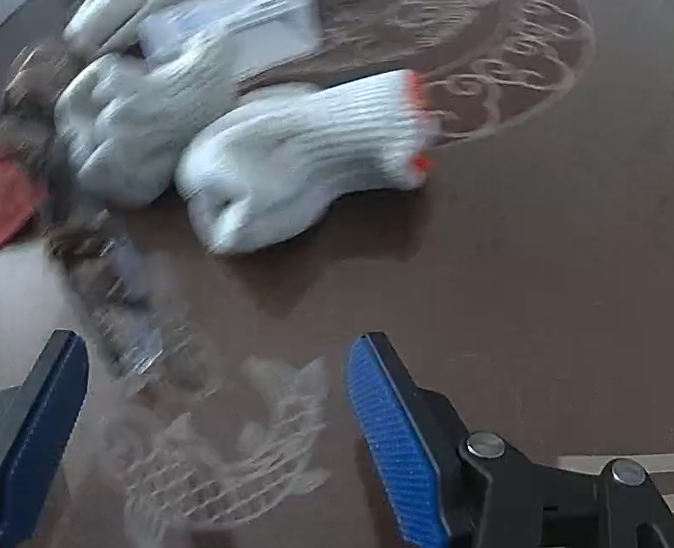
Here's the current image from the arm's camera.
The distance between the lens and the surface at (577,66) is 24.9 centimeters.
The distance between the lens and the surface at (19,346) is 17.8 centimeters.
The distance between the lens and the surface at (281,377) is 16.8 centimeters.
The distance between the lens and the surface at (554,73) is 24.7 centimeters.
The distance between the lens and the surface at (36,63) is 21.5 centimeters.
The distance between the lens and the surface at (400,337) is 17.3 centimeters.
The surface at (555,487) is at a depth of 8.1 centimeters.
